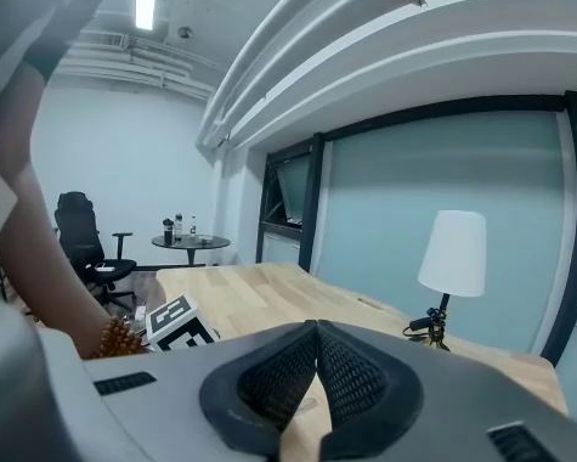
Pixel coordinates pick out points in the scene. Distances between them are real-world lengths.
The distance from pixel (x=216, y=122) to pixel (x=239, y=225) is 4 ft.
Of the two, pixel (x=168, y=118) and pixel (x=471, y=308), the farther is pixel (x=168, y=118).
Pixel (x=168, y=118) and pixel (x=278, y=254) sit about 8 ft from each other.
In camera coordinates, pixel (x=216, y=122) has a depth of 7 ft.
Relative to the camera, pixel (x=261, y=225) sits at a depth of 8 ft.
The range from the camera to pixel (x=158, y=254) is 8 ft.
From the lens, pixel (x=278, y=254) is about 7 ft away.
